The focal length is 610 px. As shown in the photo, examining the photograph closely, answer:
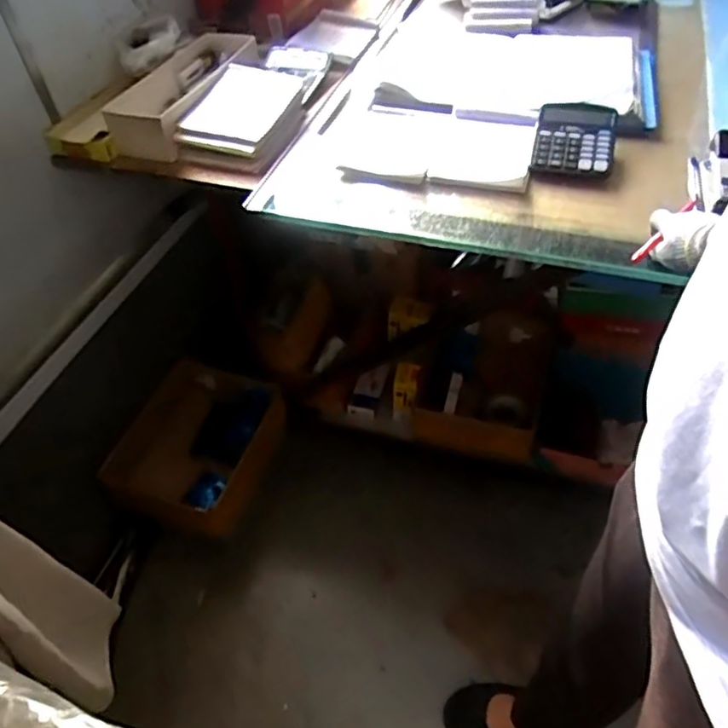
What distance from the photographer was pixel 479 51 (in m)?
1.492

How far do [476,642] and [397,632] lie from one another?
6.43 inches

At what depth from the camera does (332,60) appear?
1.159 m

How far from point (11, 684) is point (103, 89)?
100.1 cm

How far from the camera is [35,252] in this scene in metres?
1.227

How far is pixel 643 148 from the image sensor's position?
929mm

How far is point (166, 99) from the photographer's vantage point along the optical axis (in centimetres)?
109.0

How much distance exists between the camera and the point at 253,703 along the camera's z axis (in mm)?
1173

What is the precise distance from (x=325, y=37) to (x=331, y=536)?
3.527 feet

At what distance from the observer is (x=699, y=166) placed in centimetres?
86.2

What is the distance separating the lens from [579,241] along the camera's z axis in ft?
2.563

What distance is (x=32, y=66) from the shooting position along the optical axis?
1005mm

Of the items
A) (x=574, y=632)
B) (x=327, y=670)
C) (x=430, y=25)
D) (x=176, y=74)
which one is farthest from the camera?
(x=430, y=25)

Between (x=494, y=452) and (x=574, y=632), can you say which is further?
(x=494, y=452)

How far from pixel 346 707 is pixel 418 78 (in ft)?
4.367

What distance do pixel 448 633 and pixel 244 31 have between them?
1.297 metres

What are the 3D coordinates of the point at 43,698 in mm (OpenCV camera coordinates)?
(-264, 276, 500)

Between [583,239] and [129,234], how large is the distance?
3.339ft

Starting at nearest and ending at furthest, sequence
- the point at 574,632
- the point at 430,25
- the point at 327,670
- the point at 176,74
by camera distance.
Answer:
1. the point at 574,632
2. the point at 176,74
3. the point at 327,670
4. the point at 430,25

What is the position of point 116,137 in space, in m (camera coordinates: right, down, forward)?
(-0.402, -0.367, 0.982)

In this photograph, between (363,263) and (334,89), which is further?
(363,263)

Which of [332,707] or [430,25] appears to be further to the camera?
[430,25]

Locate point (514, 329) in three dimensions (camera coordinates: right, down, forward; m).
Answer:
(0.380, -0.087, 1.530)
